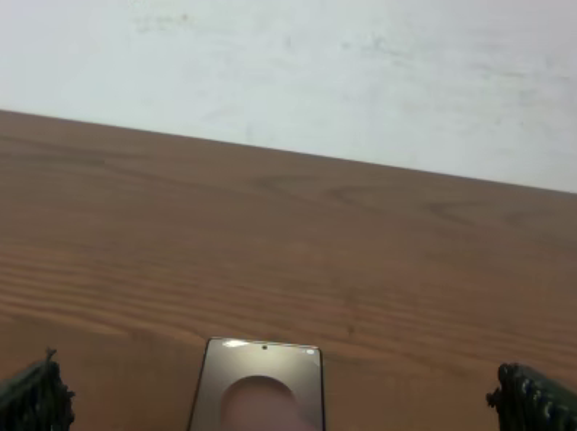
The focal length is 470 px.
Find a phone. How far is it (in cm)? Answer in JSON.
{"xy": [256, 427], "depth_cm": 27.2}
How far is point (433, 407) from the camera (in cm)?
30.3
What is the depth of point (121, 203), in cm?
45.3
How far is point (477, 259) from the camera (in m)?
0.46
